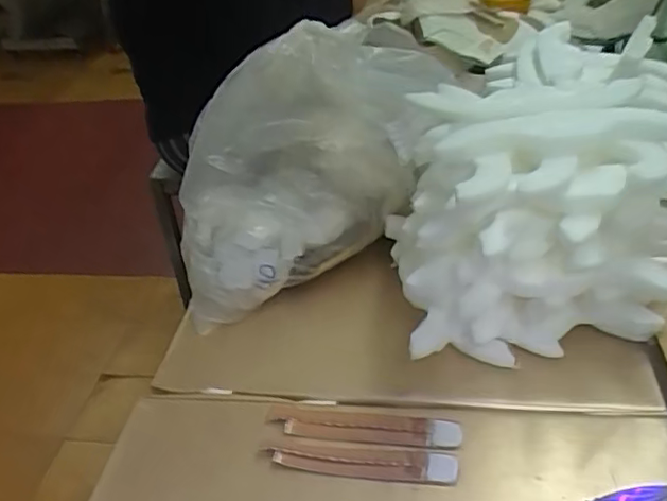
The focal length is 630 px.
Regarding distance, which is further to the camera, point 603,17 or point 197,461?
point 603,17

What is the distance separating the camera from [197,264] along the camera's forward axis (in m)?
0.608

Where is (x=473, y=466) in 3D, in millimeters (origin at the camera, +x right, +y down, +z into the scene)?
(104, 160, 466)

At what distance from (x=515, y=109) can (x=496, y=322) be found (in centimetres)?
17.8

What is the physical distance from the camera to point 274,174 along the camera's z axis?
0.632 meters

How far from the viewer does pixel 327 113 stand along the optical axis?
596 mm

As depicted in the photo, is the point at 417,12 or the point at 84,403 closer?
the point at 417,12

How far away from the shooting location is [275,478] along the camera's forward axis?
1.534 feet

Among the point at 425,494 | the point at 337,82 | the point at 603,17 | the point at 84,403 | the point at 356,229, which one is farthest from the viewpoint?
the point at 84,403

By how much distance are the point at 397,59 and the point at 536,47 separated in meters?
0.233

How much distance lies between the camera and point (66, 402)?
1.477m

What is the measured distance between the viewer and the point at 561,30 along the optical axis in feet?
2.446

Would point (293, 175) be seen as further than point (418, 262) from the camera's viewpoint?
Yes

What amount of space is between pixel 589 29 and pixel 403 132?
575mm

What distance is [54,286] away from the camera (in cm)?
178.7

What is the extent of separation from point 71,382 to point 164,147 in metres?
0.709

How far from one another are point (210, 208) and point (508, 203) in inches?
11.11

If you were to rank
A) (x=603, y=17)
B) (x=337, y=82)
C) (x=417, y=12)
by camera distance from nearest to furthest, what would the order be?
(x=337, y=82) → (x=417, y=12) → (x=603, y=17)

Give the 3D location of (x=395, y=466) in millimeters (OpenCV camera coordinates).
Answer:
(46, 160, 467)

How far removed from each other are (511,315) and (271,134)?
28.6cm

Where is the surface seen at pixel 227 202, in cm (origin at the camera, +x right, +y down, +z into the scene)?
(-10.4, -4.7, 61.7)

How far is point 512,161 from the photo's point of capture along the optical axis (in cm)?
50.0

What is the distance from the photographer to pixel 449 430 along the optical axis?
0.486m
